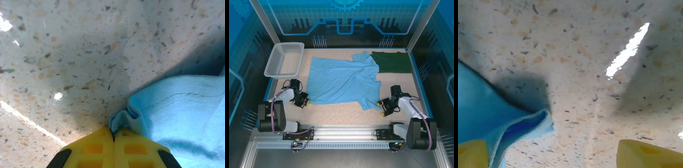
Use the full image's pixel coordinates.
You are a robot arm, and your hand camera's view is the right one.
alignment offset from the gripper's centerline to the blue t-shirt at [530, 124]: left 10 mm, up 0 mm
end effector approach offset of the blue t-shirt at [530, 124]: 15 mm
